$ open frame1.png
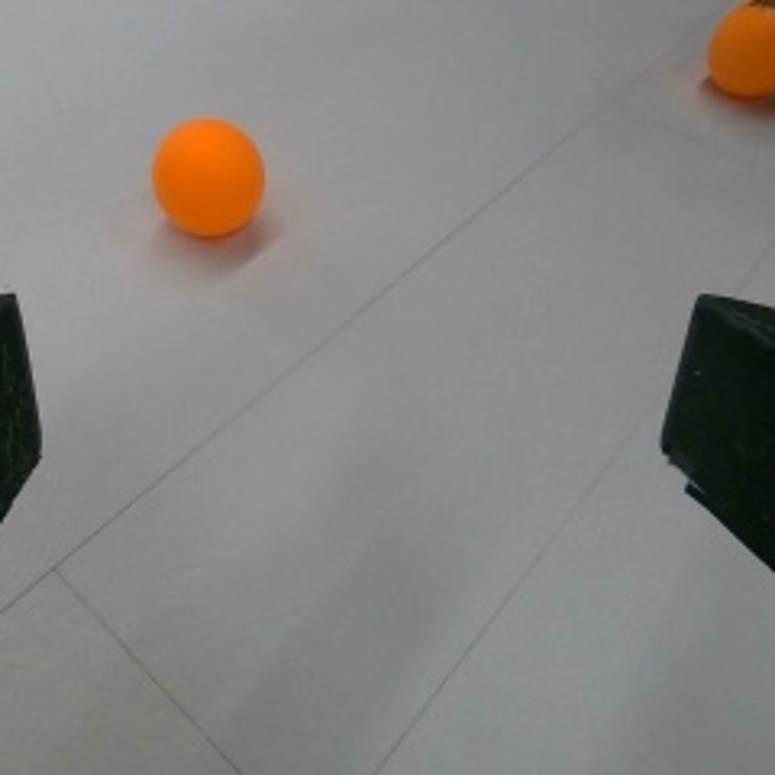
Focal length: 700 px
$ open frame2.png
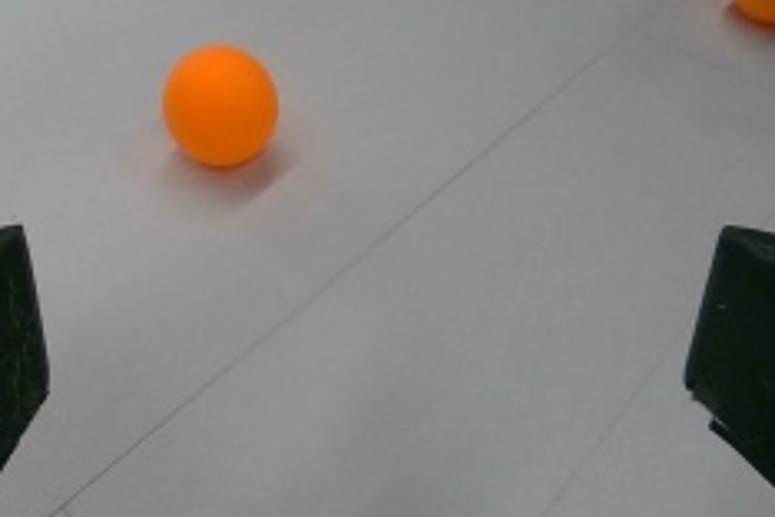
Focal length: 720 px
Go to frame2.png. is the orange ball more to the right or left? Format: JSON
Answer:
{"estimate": "left"}
